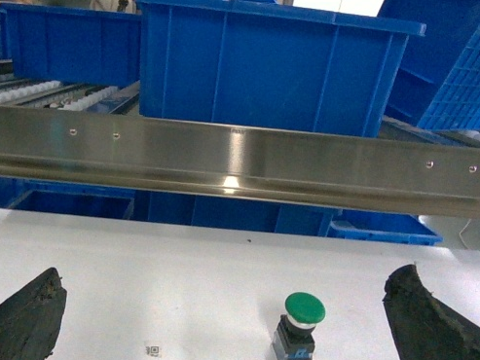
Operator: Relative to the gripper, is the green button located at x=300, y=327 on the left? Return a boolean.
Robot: False
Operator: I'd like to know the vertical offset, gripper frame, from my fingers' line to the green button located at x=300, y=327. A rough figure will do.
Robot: Down: 22 centimeters.
